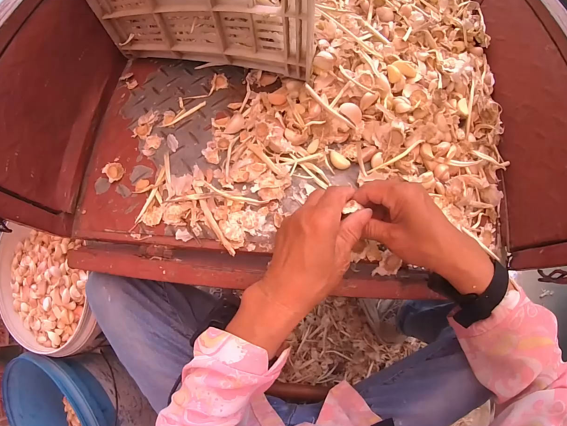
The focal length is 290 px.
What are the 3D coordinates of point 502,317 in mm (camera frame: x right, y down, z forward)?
(207, 88, 196)

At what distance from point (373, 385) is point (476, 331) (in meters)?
0.183

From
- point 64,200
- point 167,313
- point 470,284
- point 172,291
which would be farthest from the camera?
point 172,291

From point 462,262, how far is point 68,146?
457 millimetres

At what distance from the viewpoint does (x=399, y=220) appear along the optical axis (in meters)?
0.242

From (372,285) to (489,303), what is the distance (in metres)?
0.151

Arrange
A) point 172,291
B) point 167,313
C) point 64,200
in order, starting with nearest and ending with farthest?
point 64,200
point 167,313
point 172,291

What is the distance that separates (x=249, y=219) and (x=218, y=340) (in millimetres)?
141

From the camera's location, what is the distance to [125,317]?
1.040ft

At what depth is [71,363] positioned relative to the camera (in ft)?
1.244

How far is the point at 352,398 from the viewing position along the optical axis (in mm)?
335

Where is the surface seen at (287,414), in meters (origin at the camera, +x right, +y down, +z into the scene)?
(0.011, 0.271, 0.321)

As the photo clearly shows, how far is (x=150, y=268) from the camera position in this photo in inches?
12.08

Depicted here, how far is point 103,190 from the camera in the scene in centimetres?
32.8

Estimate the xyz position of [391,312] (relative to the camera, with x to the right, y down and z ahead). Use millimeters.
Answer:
(263, 233, 627)

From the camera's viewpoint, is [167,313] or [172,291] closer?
[167,313]

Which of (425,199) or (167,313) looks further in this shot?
(167,313)

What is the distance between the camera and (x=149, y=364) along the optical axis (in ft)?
1.020

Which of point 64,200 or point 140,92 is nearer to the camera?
point 64,200

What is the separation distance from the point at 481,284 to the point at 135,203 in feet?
1.269

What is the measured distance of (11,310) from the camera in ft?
1.134

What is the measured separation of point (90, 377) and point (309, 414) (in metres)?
0.413

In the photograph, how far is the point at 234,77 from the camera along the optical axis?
38.5 centimetres
